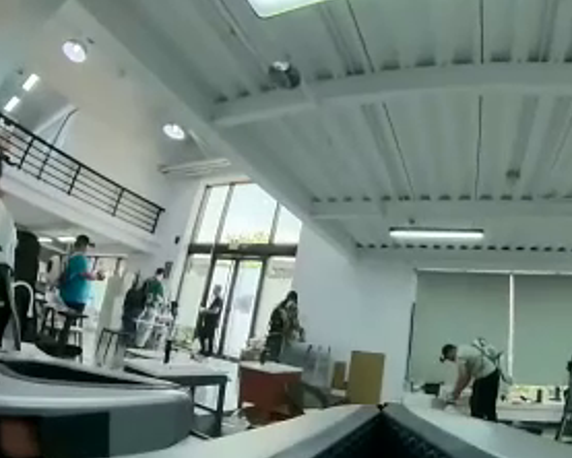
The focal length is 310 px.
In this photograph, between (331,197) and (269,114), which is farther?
(331,197)

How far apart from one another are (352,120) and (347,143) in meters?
0.334

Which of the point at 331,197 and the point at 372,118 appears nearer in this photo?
the point at 372,118

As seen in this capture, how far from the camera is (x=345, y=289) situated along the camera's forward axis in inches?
220.11

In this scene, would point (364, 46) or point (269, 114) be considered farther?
point (269, 114)

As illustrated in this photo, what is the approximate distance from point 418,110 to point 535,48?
1.006m

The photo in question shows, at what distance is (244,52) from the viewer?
219.7cm

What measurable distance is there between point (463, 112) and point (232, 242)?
5.713 metres

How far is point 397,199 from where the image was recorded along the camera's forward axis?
3693 millimetres

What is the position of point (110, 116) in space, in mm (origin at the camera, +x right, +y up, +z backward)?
(-4140, 2565, -7095)

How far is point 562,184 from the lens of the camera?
7.858ft

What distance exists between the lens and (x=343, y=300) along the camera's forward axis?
554.8 centimetres

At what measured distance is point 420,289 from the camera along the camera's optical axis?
5036mm

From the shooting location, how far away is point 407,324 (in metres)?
4.859

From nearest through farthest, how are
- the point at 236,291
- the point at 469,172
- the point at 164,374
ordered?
the point at 164,374 → the point at 469,172 → the point at 236,291

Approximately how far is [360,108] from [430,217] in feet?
5.814

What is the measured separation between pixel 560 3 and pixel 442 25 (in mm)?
686

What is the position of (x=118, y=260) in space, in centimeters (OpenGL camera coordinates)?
(-465.3, -80.9, -865.6)

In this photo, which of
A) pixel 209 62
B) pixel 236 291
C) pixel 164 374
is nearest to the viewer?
pixel 164 374

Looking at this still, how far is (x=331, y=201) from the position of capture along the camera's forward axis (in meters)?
4.139

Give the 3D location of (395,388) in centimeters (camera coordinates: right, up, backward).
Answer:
(172.9, -273.3, -463.1)

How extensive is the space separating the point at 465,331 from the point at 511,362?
0.957 m

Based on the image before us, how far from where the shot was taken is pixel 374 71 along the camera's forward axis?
200.2cm
